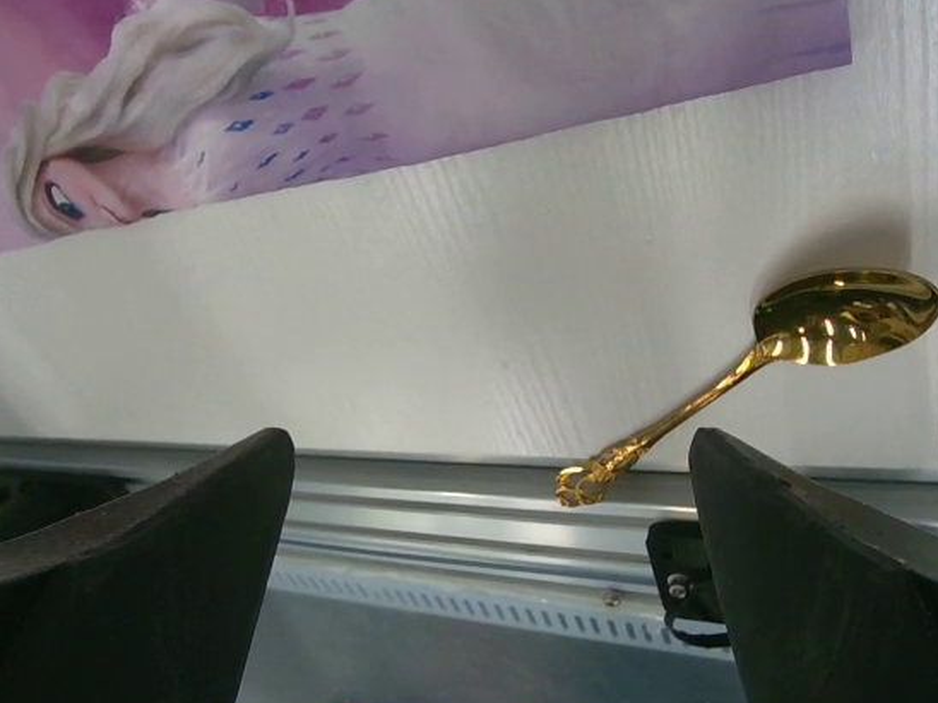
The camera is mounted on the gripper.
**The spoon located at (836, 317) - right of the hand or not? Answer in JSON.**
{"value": true}

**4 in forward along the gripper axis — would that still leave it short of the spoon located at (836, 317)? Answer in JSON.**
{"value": false}

